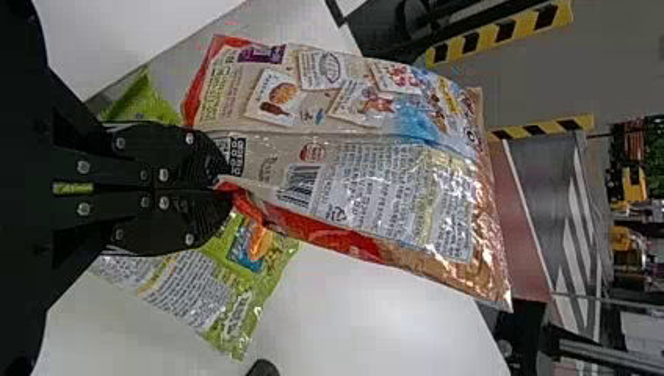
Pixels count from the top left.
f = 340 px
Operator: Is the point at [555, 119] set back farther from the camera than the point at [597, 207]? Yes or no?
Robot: No
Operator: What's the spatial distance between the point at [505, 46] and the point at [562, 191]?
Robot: About 13.8 feet
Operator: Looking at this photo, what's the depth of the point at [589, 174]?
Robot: About 23.5 feet
